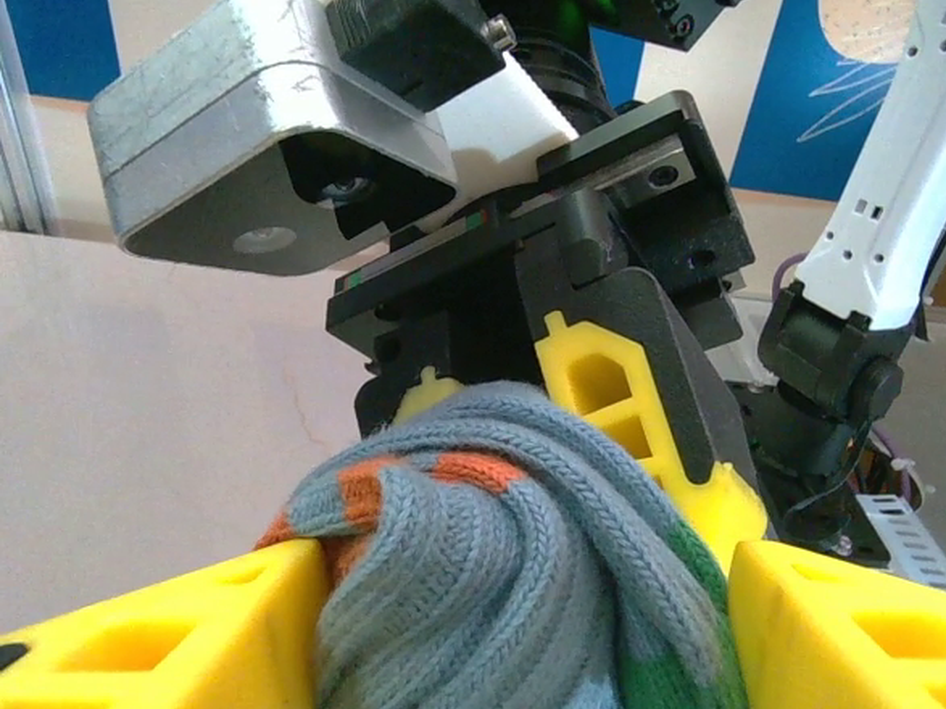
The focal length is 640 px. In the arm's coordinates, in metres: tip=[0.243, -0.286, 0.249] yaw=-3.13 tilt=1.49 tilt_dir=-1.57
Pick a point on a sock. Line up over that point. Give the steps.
Sock: pixel (516, 568)
Going straight down, the gripper lands at: (527, 576)
Error right in the picture ≈ -0.003 m
Error up in the picture ≈ -0.010 m
Picture right, in the arm's axes = (cos(yaw), sin(yaw)) = (cos(-3.13), sin(-3.13)) = (-1.000, -0.012)
Picture up, in the arm's axes = (-sin(yaw), cos(yaw)) = (0.012, -1.000)
Move = error right * picture right + error up * picture up = -0.003 * (-1.000, -0.012) + (-0.010) * (0.012, -1.000) = (0.003, 0.010) m
Goal = tip + move = (0.243, -0.286) + (0.003, 0.010) = (0.246, -0.276) m
Distance to move = sqrt(0.003^2 + 0.010^2) = 0.010 m
Already lined up (within 0.02 m)? 0.010 < 0.02, so yes
